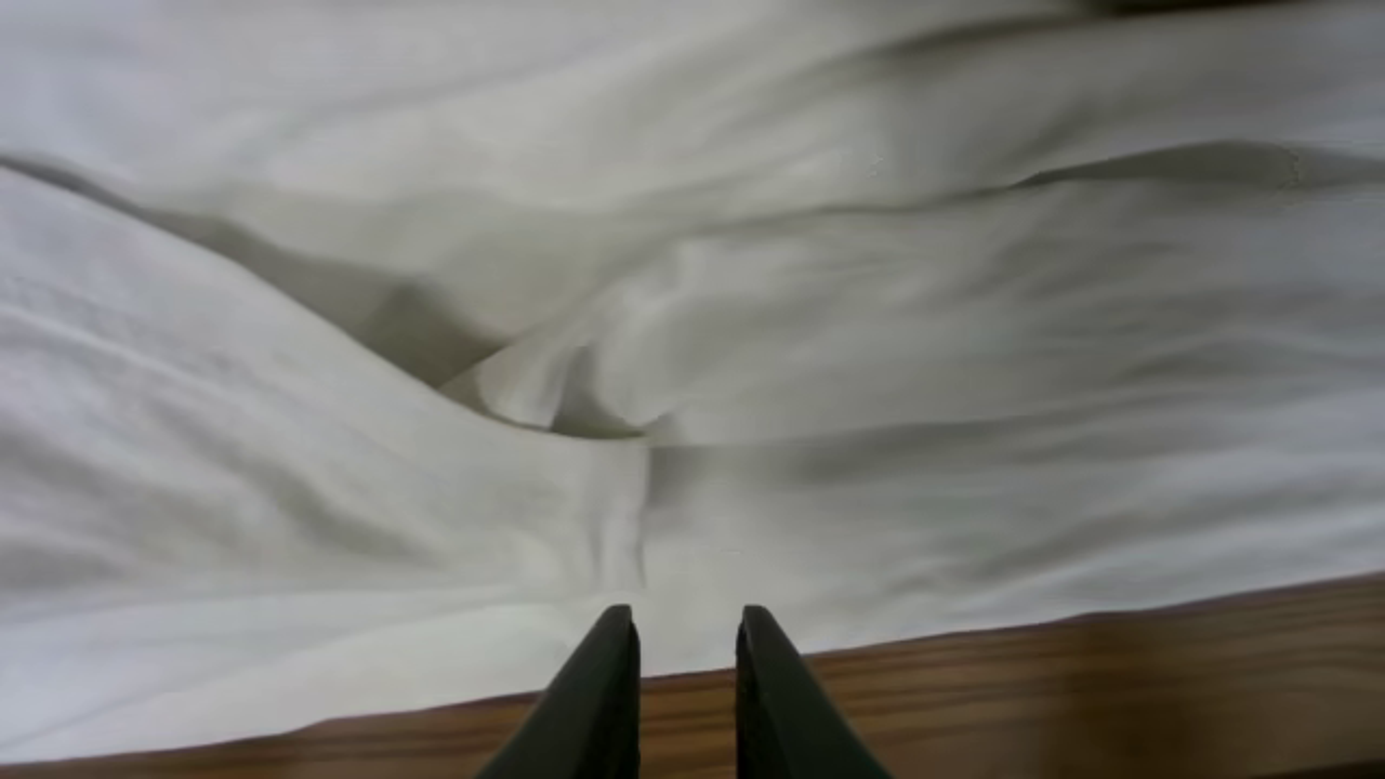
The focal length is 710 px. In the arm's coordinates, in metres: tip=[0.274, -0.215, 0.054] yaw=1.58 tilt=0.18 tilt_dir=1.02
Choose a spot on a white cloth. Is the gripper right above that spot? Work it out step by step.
White cloth: pixel (1050, 282)
Where the gripper would land: (650, 420)
Error right in the picture: about 0.077 m
Error up in the picture: about 0.027 m
Picture right, in the arm's axes = (cos(yaw), sin(yaw)) = (cos(1.58), sin(1.58)) = (-0.009, 1.000)
Picture up, in the arm's axes = (-sin(yaw), cos(yaw)) = (-1.000, -0.009)
Move = error right * picture right + error up * picture up = 0.077 * (-0.009, 1.000) + 0.027 * (-1.000, -0.009) = (-0.028, 0.077) m
New position = tip + move = (0.274, -0.215) + (-0.028, 0.077) = (0.246, -0.138) m
Length of the move = sqrt((-0.028)^2 + 0.077^2) = 0.082 m
Lined up (within 0.02 m)? 0.082 >= 0.02, so no
